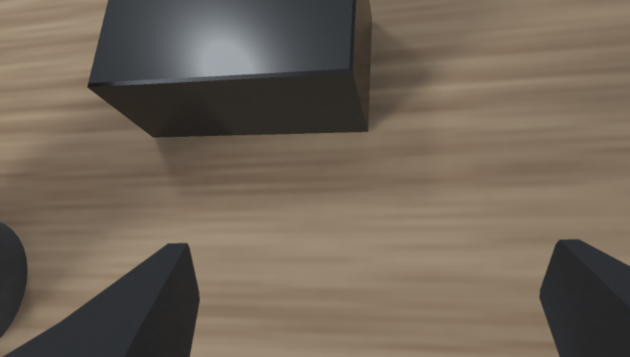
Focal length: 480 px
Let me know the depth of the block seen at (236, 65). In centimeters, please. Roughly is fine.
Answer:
13 centimeters
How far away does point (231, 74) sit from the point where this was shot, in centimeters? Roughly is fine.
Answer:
13 centimeters
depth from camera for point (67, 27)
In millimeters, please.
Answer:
204 millimeters
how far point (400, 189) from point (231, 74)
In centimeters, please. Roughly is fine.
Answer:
6 centimeters
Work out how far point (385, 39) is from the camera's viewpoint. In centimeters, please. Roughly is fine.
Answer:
17 centimeters
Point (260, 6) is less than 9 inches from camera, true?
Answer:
yep
